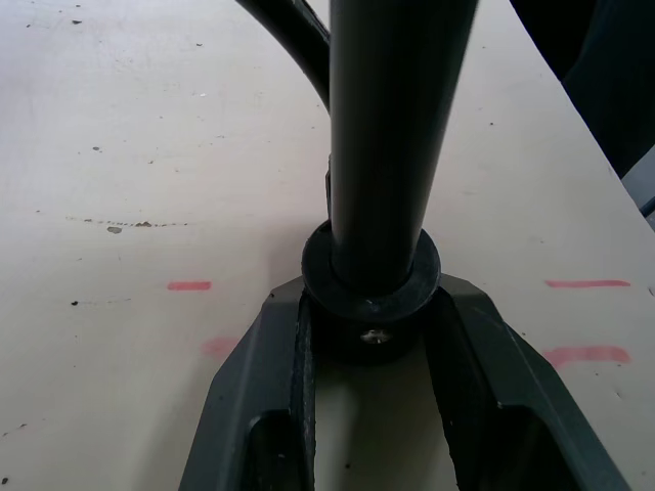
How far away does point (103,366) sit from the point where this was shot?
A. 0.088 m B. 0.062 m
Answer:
A
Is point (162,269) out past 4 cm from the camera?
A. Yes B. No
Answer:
A
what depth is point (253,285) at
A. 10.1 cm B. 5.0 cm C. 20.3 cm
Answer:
A
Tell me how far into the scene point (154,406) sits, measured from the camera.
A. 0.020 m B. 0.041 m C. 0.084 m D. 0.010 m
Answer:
C
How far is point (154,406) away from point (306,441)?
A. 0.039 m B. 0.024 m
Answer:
A
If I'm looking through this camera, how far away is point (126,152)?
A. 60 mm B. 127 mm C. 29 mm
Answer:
B
